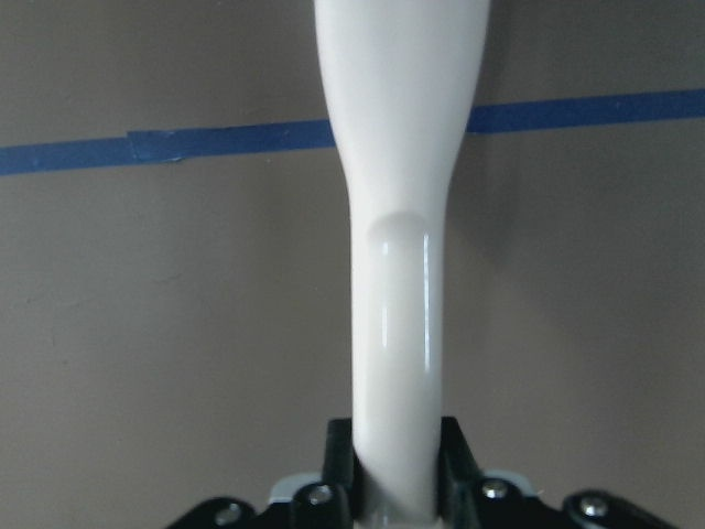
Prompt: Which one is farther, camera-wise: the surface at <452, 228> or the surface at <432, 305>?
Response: The surface at <452, 228>.

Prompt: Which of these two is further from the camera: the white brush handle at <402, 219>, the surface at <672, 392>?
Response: The surface at <672, 392>.

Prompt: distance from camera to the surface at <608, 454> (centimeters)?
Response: About 24.4 cm.

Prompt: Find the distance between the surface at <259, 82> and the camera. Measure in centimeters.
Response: About 17.1 cm.

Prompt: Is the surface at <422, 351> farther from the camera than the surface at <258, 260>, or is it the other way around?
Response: The surface at <258, 260>.

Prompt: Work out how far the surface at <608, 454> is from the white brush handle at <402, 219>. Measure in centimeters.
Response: About 20.1 cm.

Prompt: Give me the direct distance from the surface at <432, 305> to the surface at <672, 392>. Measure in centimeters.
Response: About 17.5 cm.

